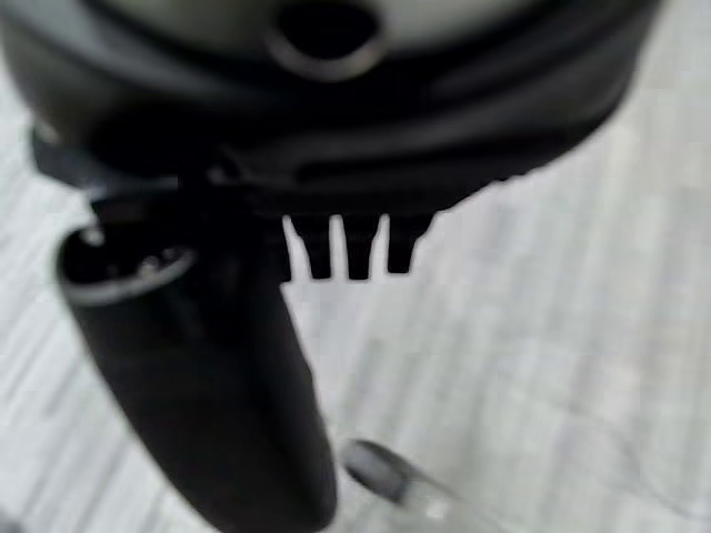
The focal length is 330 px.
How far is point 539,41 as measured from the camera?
0.044 metres

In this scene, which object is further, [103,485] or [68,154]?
[103,485]

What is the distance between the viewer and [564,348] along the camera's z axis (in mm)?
626

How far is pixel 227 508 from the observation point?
7.9cm

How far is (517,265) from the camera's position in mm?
678

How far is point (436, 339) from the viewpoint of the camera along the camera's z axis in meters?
0.674

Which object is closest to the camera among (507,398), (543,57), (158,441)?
(543,57)

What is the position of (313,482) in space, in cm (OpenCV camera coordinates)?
(-1.1, 5.3, 8.8)

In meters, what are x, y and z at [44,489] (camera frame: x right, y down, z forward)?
(-0.740, 0.504, 0.785)

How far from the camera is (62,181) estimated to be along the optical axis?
0.189 ft

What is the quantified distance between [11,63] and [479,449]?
0.715m

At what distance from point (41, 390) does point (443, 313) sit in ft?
3.356

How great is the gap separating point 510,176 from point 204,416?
0.246 feet

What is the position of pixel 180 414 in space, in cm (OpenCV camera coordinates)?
(-3.4, 2.6, 6.5)

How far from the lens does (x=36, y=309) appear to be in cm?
91.8

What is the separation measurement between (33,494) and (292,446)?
114.7 centimetres

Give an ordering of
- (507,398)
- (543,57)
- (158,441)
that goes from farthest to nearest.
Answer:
1. (507,398)
2. (158,441)
3. (543,57)

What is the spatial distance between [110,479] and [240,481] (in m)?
0.942

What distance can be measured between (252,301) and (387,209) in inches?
1.34

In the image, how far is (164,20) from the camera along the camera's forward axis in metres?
0.040

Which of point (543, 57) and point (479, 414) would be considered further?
point (479, 414)

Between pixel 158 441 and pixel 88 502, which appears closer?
pixel 158 441

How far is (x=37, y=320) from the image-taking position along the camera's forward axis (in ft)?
2.980
